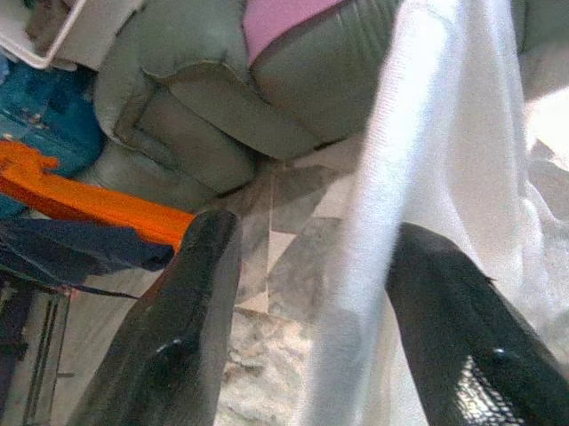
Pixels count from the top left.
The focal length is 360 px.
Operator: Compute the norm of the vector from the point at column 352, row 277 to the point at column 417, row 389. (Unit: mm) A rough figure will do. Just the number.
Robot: 25
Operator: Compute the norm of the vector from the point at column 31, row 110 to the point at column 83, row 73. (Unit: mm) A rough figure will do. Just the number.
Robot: 180
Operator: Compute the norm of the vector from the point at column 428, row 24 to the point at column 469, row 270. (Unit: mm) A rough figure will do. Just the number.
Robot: 63
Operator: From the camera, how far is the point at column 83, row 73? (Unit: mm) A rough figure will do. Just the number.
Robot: 945
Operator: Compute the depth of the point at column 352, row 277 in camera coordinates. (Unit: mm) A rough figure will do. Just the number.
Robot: 81
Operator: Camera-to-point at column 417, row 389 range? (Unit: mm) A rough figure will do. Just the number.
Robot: 71
